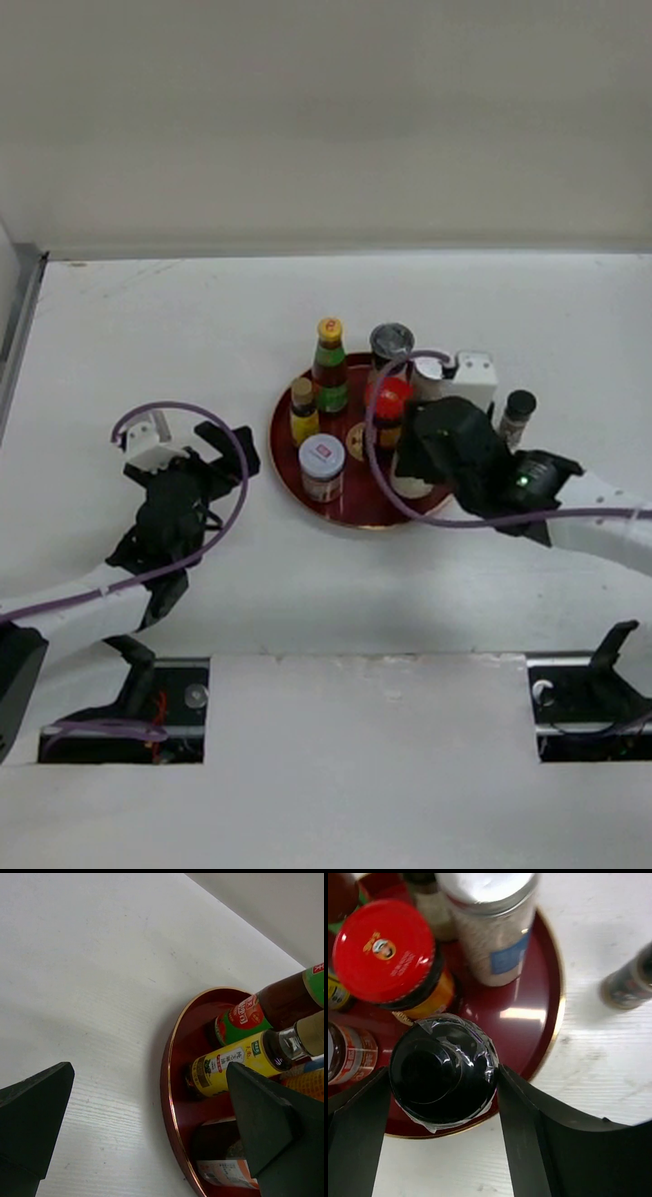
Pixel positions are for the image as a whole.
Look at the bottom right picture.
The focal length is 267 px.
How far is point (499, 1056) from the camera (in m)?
0.274
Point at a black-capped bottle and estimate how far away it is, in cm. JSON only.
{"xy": [443, 1058], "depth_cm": 12.0}
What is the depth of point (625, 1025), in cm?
25.7
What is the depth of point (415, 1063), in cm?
12.3
